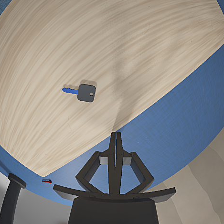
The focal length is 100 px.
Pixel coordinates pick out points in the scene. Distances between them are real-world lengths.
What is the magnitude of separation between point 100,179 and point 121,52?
27.8 centimetres

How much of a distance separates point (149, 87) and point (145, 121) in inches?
2.24

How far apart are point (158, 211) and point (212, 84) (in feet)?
1.716

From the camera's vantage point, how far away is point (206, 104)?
0.164 meters

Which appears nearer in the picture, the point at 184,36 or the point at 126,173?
the point at 184,36

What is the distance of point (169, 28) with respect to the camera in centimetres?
9.3

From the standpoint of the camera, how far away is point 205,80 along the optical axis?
0.136 m

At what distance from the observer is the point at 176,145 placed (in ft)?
0.674

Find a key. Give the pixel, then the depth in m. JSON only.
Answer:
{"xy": [83, 92], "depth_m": 0.122}

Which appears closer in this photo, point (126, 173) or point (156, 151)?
point (156, 151)

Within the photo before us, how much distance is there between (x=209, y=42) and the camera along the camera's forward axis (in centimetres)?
9.8

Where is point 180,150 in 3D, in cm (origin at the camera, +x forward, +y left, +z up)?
(22.2, -18.5, -10.5)

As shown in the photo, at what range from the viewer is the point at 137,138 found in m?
0.174

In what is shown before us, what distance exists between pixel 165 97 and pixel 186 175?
42.0 centimetres

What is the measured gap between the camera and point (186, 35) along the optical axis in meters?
0.096

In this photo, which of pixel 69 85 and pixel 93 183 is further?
pixel 93 183

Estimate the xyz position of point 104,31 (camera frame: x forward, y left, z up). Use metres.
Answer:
(0.094, 0.009, 0.093)

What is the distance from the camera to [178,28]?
92mm
